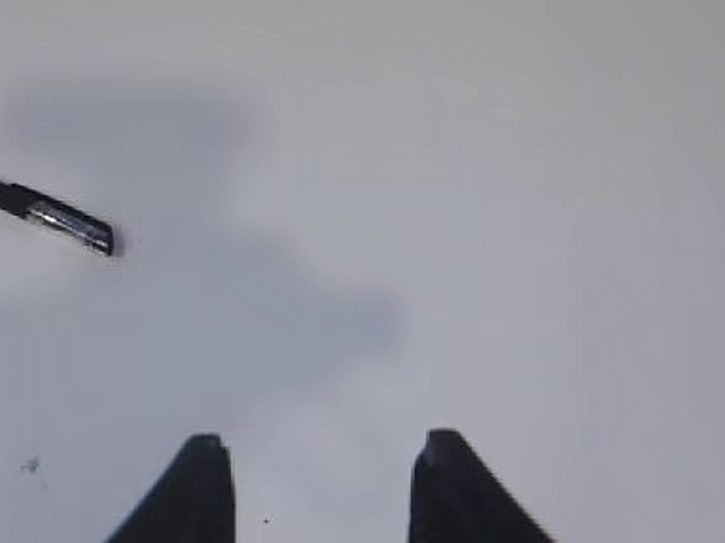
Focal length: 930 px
Operator: Under 20 centimeters from the camera, point 557,35?
(A) No
(B) Yes
Robot: (A) No
Operator: How far away from the viewer does point 70,44 sit?
(A) 40.9 centimeters
(B) 85.6 centimeters
(C) 59.2 centimeters
Robot: (A) 40.9 centimeters
Operator: What is the depth value of point 553,235?
(A) 41.1 centimeters
(B) 68.4 centimeters
(C) 113.9 centimeters
Robot: (A) 41.1 centimeters
Operator: how far past point 453,534 is point 275,420, depth-wise
(A) 48.6 centimeters
(B) 28.5 centimeters
Robot: (B) 28.5 centimeters
Operator: How far is point 298,288 from me, looking through this camera?
(A) 22.5 centimeters
(B) 39.2 centimeters
Robot: (B) 39.2 centimeters
